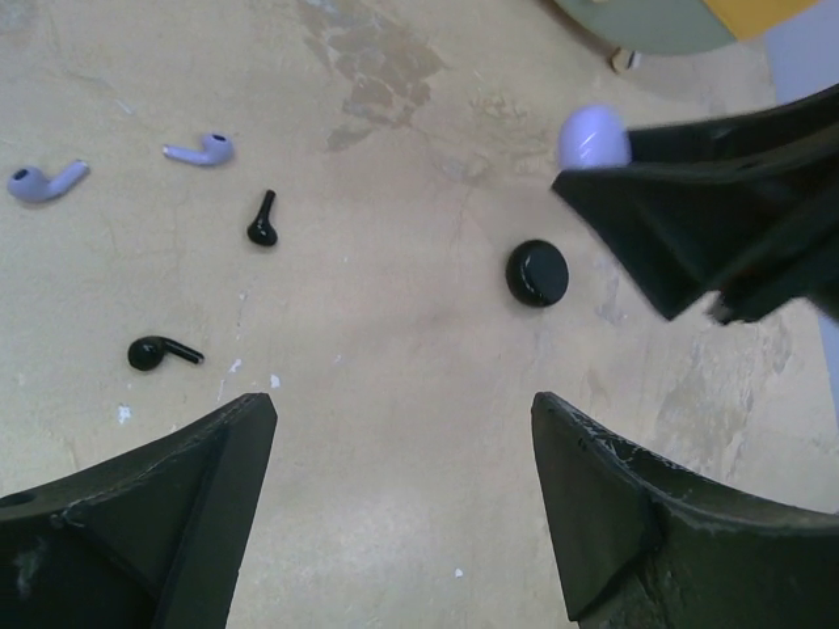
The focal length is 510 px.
<question>distance from fingertips to the black earbud at <147, 353>?
A) 0.096 m B) 0.238 m C) 0.151 m</question>
<answer>C)</answer>
